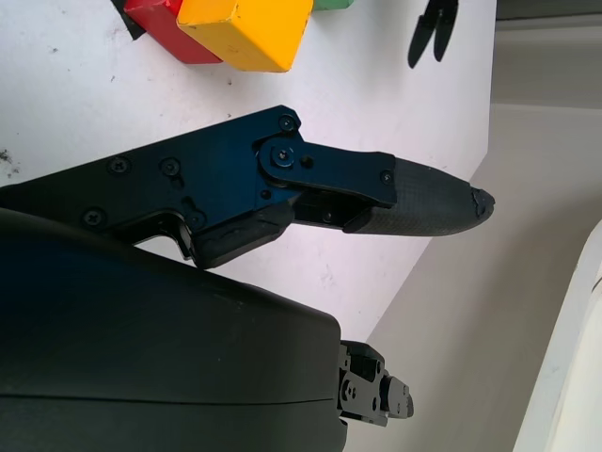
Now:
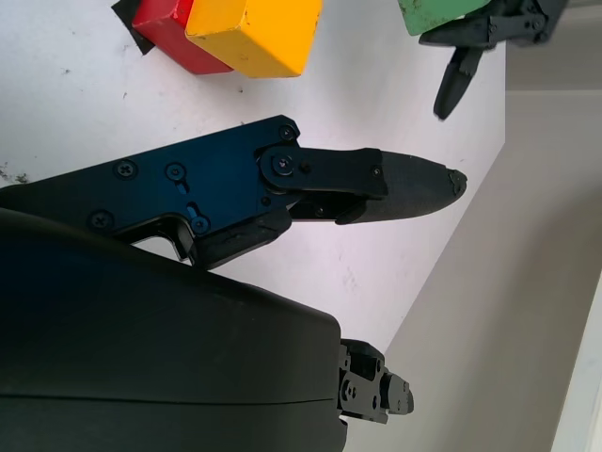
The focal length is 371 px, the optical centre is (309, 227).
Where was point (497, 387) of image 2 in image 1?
[466, 389]
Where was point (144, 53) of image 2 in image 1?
[134, 38]
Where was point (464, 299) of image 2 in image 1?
[440, 303]
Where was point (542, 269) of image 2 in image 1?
[516, 277]
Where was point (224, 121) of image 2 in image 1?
[211, 112]
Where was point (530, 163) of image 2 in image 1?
[512, 173]
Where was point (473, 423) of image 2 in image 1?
[442, 423]
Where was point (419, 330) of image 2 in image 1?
[395, 331]
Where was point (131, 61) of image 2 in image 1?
[120, 45]
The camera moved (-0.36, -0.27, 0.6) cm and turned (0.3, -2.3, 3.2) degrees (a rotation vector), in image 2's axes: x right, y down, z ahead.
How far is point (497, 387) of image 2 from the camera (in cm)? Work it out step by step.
In image 1: (466, 389)
Lens distortion: small
Corrected for the turn = (466, 389) rotated by (-0.3, 2.3, -3.2) degrees = (493, 385)
Parallax in x = 493 - 497 = -4 px, too small to triangulate
Depth by eye ≈ 79.6 cm
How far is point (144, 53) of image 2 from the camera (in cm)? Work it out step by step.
In image 1: (134, 38)
Lens distortion: small
Corrected for the turn = (134, 38) rotated by (-0.3, 2.3, -3.2) degrees = (142, 53)
Parallax in x = 142 - 144 = -2 px, too small to triangulate
Depth by eye ≈ 23.1 cm
